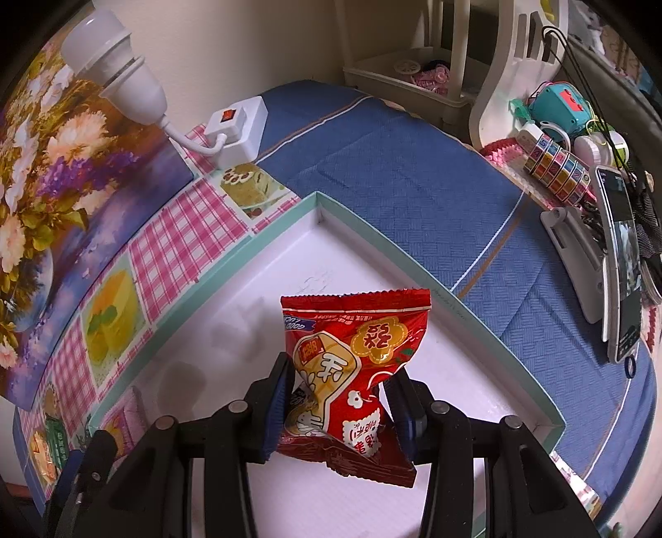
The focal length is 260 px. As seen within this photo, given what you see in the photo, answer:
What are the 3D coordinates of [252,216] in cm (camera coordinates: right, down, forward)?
(-7.1, -6.5, 20.4)

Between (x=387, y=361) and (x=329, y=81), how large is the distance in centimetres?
48.0

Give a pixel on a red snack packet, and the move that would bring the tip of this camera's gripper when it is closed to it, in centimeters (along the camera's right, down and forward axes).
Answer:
(355, 355), offset (0.6, -1.4, -4.2)

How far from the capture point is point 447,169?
0.665 feet

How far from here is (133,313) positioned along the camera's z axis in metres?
0.187

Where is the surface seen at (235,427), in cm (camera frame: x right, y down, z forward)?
(-3.0, 4.1, 6.5)

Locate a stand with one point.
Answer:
(578, 265)

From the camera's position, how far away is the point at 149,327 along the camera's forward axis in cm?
17.9

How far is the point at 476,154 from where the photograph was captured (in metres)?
0.209

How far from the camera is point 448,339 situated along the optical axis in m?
0.148

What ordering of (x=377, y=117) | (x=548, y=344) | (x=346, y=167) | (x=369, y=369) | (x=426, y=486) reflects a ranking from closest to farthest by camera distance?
(x=369, y=369) < (x=426, y=486) < (x=548, y=344) < (x=346, y=167) < (x=377, y=117)

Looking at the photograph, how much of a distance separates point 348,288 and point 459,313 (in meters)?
0.074

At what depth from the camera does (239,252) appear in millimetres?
158

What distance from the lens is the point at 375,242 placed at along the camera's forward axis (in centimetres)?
15.6

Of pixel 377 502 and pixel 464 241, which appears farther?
pixel 464 241

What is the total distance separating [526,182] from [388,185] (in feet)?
0.538

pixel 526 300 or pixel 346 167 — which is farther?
pixel 346 167

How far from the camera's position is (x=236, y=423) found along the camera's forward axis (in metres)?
0.066

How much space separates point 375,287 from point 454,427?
113 millimetres
